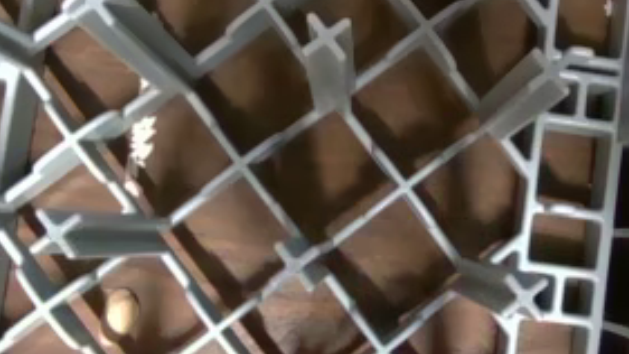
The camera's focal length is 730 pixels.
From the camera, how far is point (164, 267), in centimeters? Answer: Depth: 25.8 cm.
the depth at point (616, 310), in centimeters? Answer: 23.8 cm.
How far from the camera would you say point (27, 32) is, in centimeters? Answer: Around 26.0 cm.
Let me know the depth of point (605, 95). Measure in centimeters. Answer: I'd estimate 24.5 cm.
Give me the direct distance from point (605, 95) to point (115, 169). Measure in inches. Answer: Looks like 6.8 in.
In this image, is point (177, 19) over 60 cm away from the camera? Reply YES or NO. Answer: NO.
